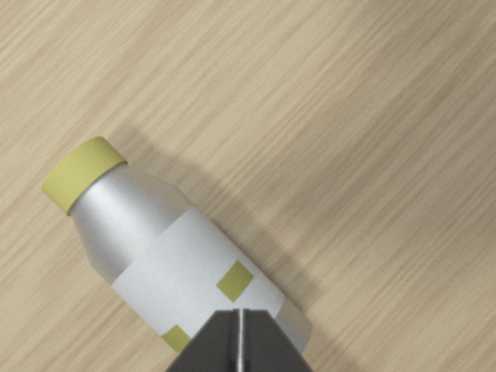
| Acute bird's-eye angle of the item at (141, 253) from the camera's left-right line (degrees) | 45° |
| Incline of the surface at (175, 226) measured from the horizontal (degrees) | 36° |
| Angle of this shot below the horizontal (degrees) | 87° |
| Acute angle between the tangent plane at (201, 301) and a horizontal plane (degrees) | 6° |
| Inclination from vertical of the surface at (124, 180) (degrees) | 45° |
